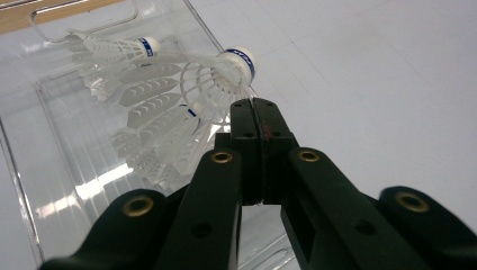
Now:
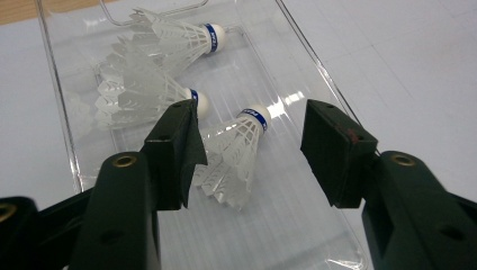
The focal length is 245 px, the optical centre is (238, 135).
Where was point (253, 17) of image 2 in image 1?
[186, 26]
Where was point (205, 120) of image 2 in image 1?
[148, 122]
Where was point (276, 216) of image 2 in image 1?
hidden
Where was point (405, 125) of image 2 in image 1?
[323, 107]
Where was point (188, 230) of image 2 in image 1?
hidden
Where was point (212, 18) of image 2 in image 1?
[146, 30]
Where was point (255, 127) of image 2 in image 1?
[190, 121]
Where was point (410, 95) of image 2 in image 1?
[325, 81]
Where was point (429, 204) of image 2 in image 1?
on the gripper
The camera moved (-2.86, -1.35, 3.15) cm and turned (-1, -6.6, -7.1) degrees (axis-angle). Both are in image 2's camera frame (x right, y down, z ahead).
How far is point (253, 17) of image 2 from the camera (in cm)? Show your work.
Match in image 1: (186, 26)
Lens distortion: small
With the camera's turn undone = (186, 26) rotated by (1, 6.6, 7.1) degrees = (228, 19)
Parallax in x = 228 - 253 = -25 px
Pixels from centre = 228 - 238 = -10 px
Depth = (focal length * move right - pixels from centre * move ahead) / parallax = (245 * (-2.86) - (-10) * 3.15) / (-25) = (-700.7 - (-31.5)) / (-25) = -669.2 / (-25) = 26.8 cm
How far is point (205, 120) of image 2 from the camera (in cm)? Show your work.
Match in image 1: (148, 122)
Lens distortion: small
With the camera's turn undone = (148, 122) rotated by (1, 6.6, 7.1) degrees = (181, 109)
Parallax in x = 181 - 205 = -24 px
Pixels from centre = 181 - 238 = -57 px
Depth = (focal length * move right - pixels from centre * move ahead) / parallax = (245 * (-2.86) - (-57) * 3.15) / (-24) = (-700.7 - (-179.55)) / (-24) = -521.15 / (-24) = 21.7 cm
